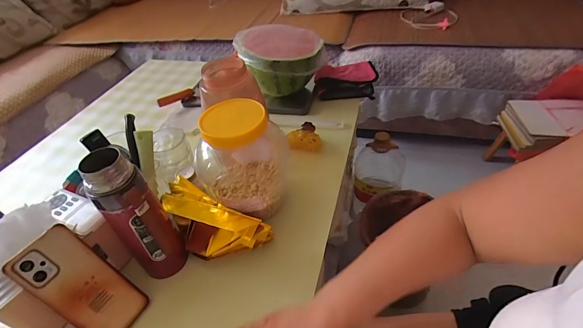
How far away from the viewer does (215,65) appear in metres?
0.56

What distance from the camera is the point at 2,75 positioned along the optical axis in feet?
4.69

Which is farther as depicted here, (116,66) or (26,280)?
(116,66)

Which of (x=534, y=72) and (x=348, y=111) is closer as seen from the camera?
(x=348, y=111)

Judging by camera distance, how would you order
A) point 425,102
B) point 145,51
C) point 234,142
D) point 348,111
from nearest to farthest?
point 234,142 < point 348,111 < point 425,102 < point 145,51

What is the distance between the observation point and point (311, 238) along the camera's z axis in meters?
0.53

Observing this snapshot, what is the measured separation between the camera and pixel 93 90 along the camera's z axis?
1.38 metres

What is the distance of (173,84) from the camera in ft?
3.08

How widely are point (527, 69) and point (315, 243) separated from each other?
38.31 inches

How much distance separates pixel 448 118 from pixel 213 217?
104.7cm

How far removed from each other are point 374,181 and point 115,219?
94.4 cm

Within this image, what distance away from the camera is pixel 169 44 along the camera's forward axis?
4.532 feet

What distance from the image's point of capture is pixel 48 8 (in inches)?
66.47

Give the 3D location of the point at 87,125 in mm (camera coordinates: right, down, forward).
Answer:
(-536, -102, 835)

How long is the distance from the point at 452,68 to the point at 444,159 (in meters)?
0.38

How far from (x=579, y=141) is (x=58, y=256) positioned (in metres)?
0.56

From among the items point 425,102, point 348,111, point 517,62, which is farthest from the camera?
point 425,102

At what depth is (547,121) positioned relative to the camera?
1.02 metres

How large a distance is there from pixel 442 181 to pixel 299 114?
835 mm

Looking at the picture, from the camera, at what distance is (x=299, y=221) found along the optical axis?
550mm

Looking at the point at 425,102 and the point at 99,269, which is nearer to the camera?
the point at 99,269

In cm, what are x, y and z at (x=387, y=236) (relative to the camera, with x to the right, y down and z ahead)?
(12.0, 9.1, 39.2)

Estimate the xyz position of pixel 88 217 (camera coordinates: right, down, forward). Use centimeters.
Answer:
(-28.0, 7.4, 43.7)
